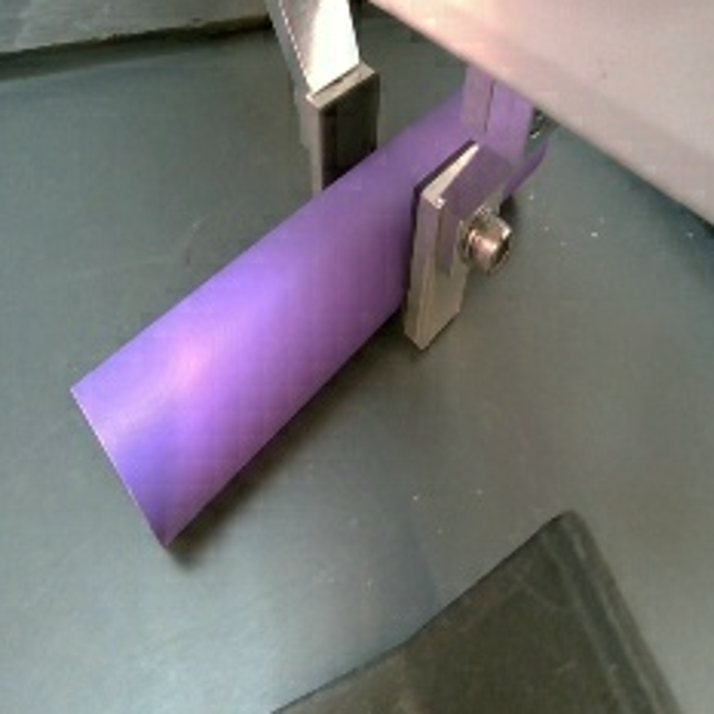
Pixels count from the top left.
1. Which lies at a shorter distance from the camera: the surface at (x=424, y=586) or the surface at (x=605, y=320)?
From the camera's viewpoint, the closer of the surface at (x=424, y=586) and the surface at (x=605, y=320) is the surface at (x=424, y=586).
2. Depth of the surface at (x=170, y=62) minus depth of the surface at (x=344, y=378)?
The surface at (x=170, y=62) is farther from the camera than the surface at (x=344, y=378) by 71 mm.
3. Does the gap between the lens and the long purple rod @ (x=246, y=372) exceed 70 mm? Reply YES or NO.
YES
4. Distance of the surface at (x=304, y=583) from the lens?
Along the camera's viewing axis, the surface at (x=304, y=583) is 109 mm out.
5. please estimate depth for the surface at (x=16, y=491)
The picture puts the surface at (x=16, y=491) at a depth of 116 mm.
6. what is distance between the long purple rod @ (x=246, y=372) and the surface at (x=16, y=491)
The Euclidean distance from the long purple rod @ (x=246, y=372) to the surface at (x=16, y=491) measures 62 mm.
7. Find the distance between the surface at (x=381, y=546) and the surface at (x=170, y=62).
The surface at (x=381, y=546) and the surface at (x=170, y=62) are 182 mm apart.
